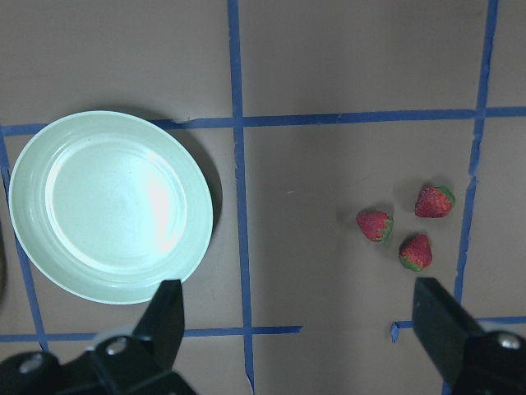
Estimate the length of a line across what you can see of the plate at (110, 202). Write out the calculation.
Physical size ≈ 19.6 cm
Opposite edges: (26, 252), (193, 159)
Size in the image = √((193 - 26)² + (252 - 159)²) = 191 px
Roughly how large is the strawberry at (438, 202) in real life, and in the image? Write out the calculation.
Physical size ≈ 3.5 cm
Opposite edges: (417, 202), (454, 202)
Size in the image = 454 - 417 = 37 px
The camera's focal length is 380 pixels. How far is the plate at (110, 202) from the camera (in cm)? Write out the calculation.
Depth = focal length · physical size / size in the image = 380 · 19.6 / 191 = 39.0 cm
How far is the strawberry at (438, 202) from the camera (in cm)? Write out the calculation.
Depth = focal length · physical size / size in the image = 380 · 3.5 / 37 = 35.9 cm
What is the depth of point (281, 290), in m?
0.43
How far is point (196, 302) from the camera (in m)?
0.43
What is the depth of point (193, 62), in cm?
36.1
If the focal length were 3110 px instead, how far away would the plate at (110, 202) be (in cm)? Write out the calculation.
Depth = focal length · physical size / size in the image = 3110 · 19.6 / 191 = 319.1 cm
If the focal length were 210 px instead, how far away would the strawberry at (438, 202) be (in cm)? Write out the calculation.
Depth = focal length · physical size / size in the image = 210 · 3.5 / 37 = 19.9 cm
